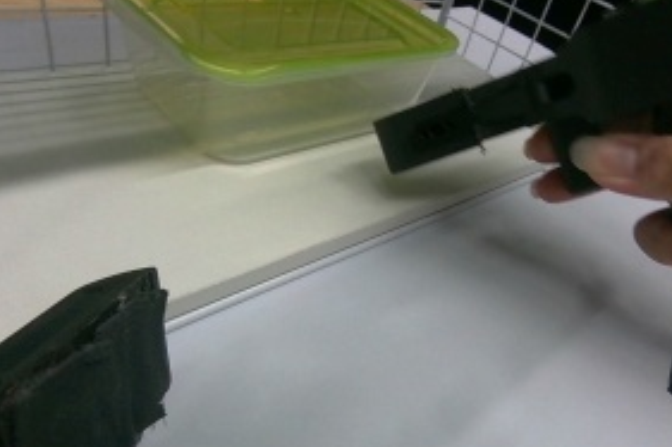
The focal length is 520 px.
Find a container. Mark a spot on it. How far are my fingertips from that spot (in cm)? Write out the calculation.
Where the fingertips would meet: at (417, 302), depth ≈ 11.2 cm
Container: at (273, 65), depth ≈ 19.1 cm
Forward = object depth - fingertip depth = 19.1 - 11.2 = 7.9 cm
Right of the fingertips ≈ -4.6 cm
Down from the fingertips ≈ -8.3 cm
Straight-line distance = √(forward² + right² + down²) = √(7.9² + (-4.6)² + (-8.3)²) = 12.3 cm
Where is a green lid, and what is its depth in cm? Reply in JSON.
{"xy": [280, 32], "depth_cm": 28.6}
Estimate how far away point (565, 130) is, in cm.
18.5
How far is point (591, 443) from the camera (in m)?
0.19
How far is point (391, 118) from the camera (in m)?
0.21
